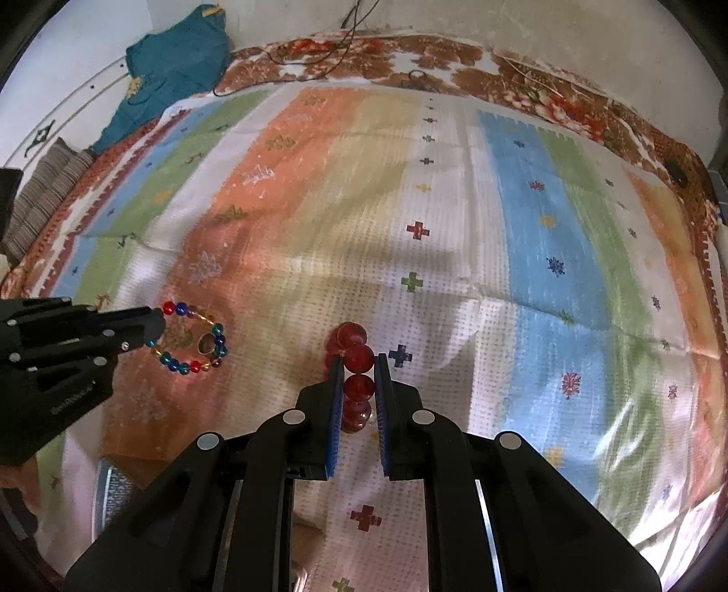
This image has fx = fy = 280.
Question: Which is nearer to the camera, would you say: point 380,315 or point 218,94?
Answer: Point 380,315.

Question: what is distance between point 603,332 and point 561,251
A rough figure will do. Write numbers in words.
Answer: Ninety-three millimetres.

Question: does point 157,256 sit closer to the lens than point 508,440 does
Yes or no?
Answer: No.

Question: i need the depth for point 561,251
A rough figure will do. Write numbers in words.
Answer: Two hundred thirty-one millimetres.

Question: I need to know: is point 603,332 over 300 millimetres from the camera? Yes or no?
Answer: No.

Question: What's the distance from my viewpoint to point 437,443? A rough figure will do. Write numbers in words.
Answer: Sixty-five millimetres.

